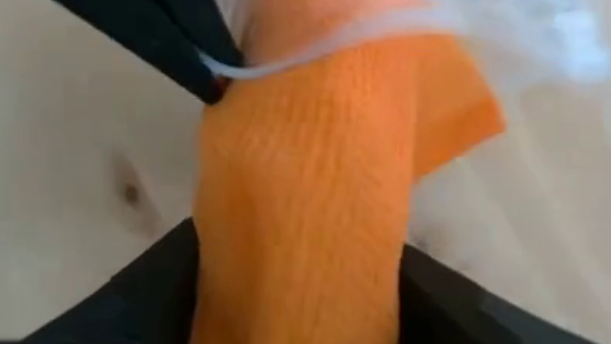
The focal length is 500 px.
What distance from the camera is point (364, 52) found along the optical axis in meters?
0.086

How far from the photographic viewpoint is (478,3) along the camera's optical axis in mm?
165

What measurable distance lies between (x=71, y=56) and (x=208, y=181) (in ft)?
0.286

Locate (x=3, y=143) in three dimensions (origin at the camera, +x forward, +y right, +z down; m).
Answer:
(0.135, -0.089, -0.008)

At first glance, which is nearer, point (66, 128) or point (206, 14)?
point (206, 14)

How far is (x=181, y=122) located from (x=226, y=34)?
60 millimetres

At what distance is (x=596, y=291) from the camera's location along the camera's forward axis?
151 millimetres

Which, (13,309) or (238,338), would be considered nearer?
(238,338)

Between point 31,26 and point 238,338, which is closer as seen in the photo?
point 238,338

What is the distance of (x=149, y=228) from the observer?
13.6 centimetres

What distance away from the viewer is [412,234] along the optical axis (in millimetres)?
147

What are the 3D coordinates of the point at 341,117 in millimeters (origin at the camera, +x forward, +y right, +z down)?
(80, 5, -9)

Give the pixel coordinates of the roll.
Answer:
[306, 185]

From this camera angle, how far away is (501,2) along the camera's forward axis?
166mm

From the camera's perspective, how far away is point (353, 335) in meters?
0.075

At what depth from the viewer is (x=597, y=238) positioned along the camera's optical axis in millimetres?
154

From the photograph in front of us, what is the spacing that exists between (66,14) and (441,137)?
4.57 inches

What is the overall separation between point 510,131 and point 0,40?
0.158 m
